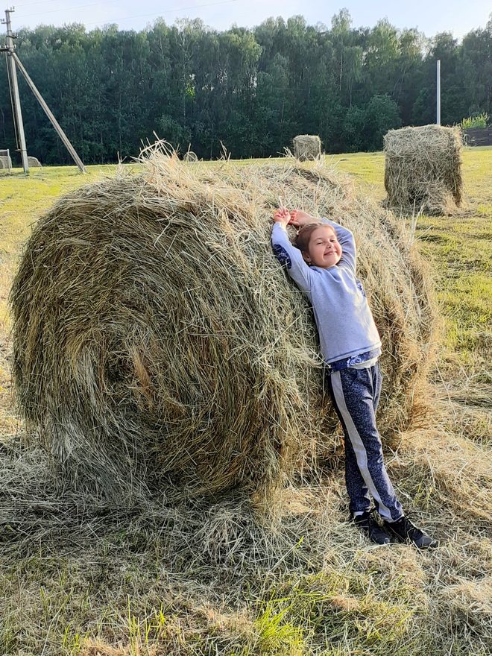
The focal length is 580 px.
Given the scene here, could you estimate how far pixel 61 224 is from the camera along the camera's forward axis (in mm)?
3252

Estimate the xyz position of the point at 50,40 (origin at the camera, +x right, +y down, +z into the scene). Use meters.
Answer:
(-20.89, -30.68, 62.09)

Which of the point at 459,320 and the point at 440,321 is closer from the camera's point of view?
the point at 440,321

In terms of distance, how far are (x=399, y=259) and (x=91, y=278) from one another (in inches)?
75.2

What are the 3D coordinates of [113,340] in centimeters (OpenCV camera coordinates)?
(-74, 7, 327)

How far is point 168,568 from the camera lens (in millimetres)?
2822

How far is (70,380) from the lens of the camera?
3443 mm

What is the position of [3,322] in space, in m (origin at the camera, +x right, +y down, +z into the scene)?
(-2.48, -0.06, 5.94)

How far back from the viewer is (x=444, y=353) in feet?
15.9

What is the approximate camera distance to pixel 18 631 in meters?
2.43

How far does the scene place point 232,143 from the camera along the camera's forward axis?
5238 centimetres

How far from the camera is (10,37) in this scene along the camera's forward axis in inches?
931

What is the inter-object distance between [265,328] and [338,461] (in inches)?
44.1

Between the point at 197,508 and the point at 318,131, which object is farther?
the point at 318,131

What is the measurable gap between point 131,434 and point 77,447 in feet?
1.40

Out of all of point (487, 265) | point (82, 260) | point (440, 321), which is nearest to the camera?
point (82, 260)

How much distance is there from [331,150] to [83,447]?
1872 inches

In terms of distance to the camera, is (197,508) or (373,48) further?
(373,48)

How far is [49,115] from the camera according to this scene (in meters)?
20.5

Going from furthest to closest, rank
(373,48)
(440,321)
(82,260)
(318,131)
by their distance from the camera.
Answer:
(373,48) > (318,131) > (440,321) > (82,260)

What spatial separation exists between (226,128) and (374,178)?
42.0m

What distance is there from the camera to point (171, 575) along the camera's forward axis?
2768 millimetres

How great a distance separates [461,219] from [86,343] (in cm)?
905
